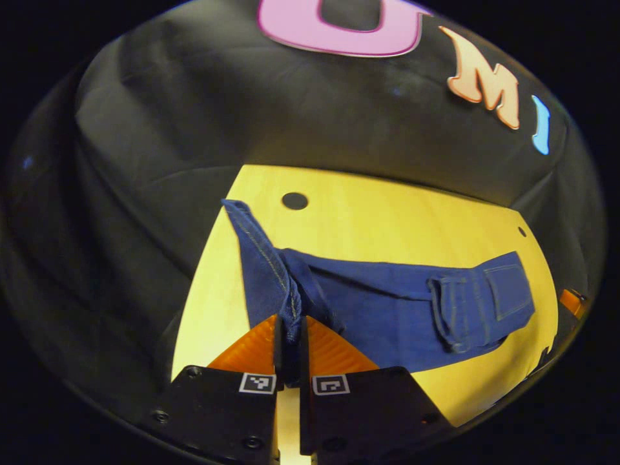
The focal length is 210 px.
- Roughly how far is the surface at (165,143) from the surface at (317,189) in the actual scene, in cm? Roughly is fine.
= 40
- The surface at (317,189) — depth, in cm? Roughly is fine.
= 46
- Can you tell how much farther the camera is from the surface at (165,143) than from the surface at (309,371), in cm? Roughly is fine.
= 29
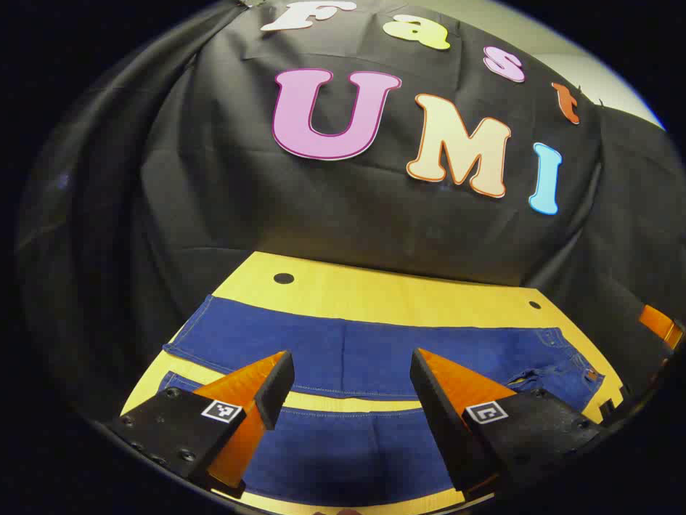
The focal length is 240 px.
- Roughly how far is the surface at (427,380) from the surface at (310,171) in the actual scene, in cm? Roughly is fine.
= 58
- The surface at (467,391) — depth, in cm? Roughly is fine.
= 8
- Can you tell how much farther the camera is from the surface at (317,121) than from the surface at (427,380), in cm? Roughly is fine.
= 39
